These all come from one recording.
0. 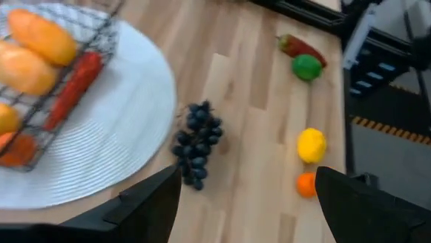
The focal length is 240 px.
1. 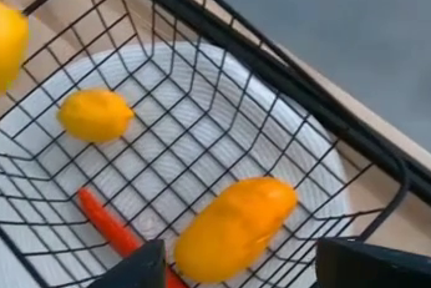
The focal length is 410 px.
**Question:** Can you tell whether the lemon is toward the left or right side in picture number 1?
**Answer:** Left.

